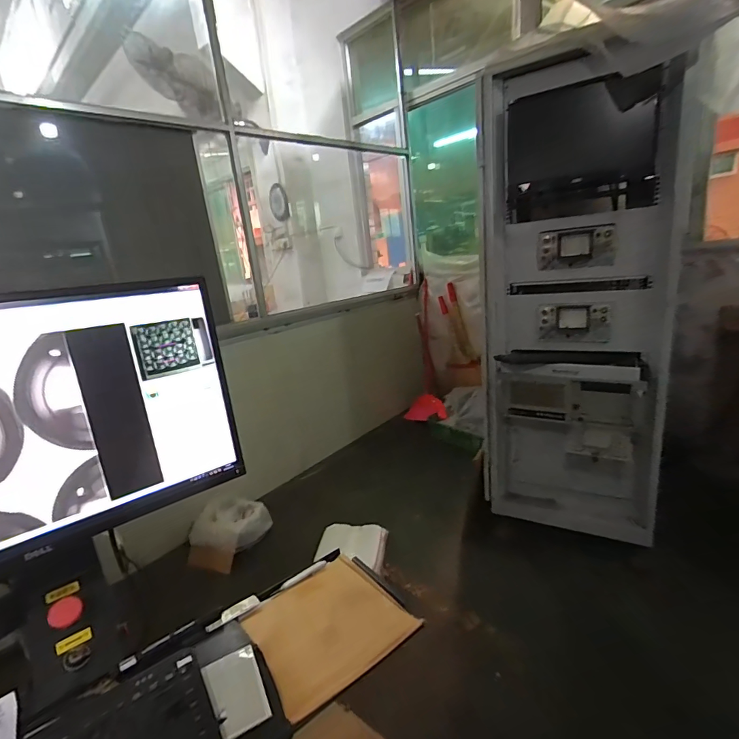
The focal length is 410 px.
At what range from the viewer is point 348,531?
1.626 m

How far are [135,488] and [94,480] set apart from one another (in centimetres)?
5.2

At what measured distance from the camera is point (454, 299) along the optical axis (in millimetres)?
2782

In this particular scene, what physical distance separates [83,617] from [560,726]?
4.257 feet

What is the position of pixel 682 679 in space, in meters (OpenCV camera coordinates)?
(1.189, 1.179, 1.559)

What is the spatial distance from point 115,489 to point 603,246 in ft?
4.654

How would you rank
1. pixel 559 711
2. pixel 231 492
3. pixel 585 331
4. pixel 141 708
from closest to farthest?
1. pixel 141 708
2. pixel 559 711
3. pixel 585 331
4. pixel 231 492

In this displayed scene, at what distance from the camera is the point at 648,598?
1584 mm

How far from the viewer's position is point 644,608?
1.580 metres

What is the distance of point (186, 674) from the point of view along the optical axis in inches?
20.16

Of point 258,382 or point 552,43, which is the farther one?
point 258,382

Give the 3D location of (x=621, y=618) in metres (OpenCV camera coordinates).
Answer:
(0.991, 0.977, 1.611)

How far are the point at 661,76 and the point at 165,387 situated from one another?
139.3cm

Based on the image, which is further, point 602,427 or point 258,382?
point 258,382

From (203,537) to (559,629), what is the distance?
5.334 ft

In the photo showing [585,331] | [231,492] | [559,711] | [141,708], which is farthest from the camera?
[231,492]

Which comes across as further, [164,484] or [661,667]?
[661,667]

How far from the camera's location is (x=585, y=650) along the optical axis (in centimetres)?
165.4

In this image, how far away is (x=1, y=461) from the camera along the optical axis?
489 millimetres

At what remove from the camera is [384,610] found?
2.008ft

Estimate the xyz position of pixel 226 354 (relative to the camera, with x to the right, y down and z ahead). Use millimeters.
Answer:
(-935, -100, 2689)

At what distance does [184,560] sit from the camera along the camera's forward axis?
6.284ft

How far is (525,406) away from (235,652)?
1453mm
